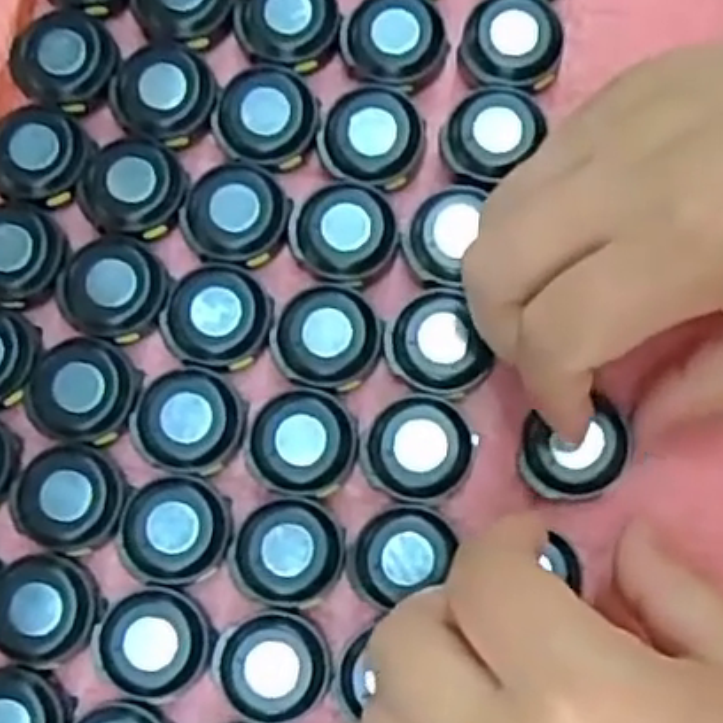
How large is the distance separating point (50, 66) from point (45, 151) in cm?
2.7

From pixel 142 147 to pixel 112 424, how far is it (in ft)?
0.265

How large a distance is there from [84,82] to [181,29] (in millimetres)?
33

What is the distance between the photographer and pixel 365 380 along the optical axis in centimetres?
30.6

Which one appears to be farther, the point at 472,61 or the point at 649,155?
the point at 472,61

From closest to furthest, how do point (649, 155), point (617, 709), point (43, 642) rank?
point (617, 709) < point (649, 155) < point (43, 642)

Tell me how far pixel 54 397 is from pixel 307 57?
0.122m

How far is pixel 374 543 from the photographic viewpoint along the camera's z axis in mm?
288

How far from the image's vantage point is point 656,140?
253mm

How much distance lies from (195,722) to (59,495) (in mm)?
71

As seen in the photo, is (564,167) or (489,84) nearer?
(564,167)

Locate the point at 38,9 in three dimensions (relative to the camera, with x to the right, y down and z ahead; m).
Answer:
(-0.098, -0.106, 0.339)

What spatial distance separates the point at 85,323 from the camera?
0.308 metres

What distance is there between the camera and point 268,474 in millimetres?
294

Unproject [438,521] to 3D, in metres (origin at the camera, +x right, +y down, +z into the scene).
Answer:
(0.021, 0.043, 0.290)

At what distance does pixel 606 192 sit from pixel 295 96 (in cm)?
10.8

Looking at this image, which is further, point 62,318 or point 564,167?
point 62,318

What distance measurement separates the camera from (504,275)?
0.266m

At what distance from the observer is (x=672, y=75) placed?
0.880 feet

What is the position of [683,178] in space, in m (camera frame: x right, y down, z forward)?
(0.072, -0.041, 0.244)

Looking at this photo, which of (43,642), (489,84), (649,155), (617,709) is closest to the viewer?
(617,709)

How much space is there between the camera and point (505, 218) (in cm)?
26.8

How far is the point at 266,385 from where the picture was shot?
0.309 m
